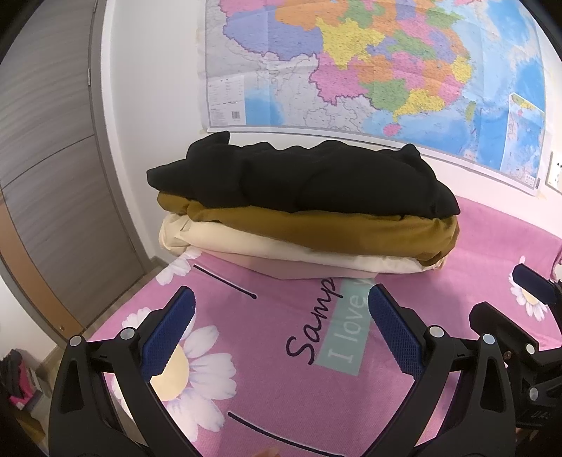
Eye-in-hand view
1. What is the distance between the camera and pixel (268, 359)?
Pixel (268, 359) is at a depth of 20.2 centimetres.
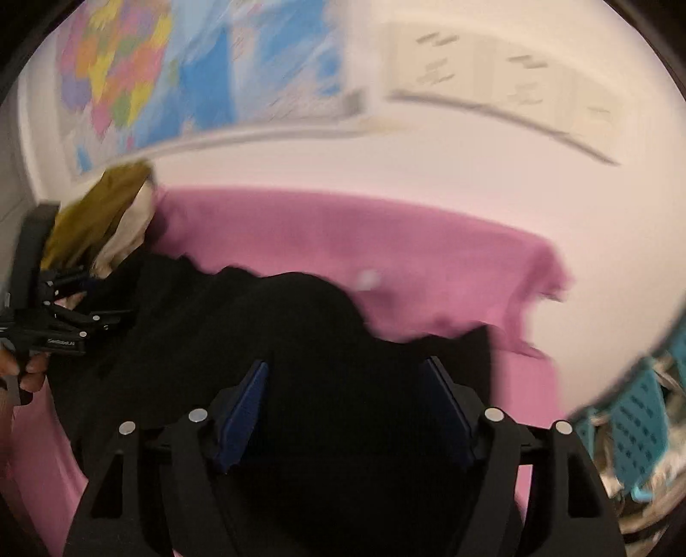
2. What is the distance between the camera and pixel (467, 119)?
Pixel (467, 119) is at a depth of 19.1 centimetres.
